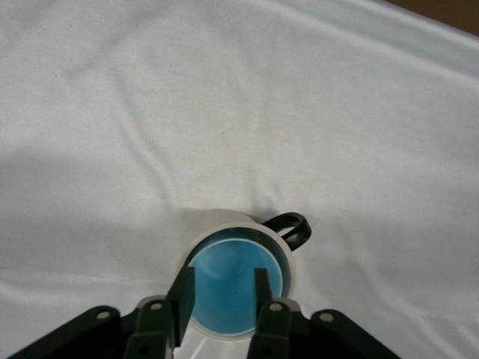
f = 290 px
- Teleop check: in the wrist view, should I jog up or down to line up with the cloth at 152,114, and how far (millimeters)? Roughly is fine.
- Up by 118 millimetres.
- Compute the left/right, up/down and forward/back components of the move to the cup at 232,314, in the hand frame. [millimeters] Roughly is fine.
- Right by 3 millimetres, down by 37 millimetres, forward by 42 millimetres.
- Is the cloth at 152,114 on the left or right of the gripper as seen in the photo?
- Left.
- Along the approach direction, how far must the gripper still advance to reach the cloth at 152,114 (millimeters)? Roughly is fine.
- 126 millimetres.
